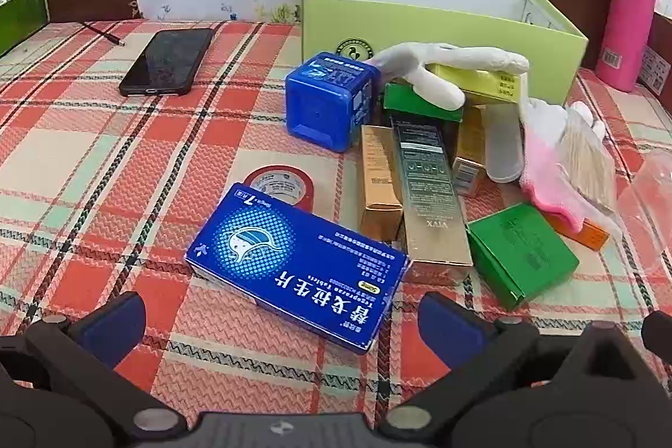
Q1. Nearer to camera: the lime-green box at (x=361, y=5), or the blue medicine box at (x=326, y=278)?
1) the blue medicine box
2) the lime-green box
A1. 1) the blue medicine box

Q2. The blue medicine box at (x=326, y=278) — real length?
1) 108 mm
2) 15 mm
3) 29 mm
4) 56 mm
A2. 1) 108 mm

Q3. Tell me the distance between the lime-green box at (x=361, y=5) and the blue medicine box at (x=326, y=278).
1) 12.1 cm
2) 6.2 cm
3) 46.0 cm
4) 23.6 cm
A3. 4) 23.6 cm

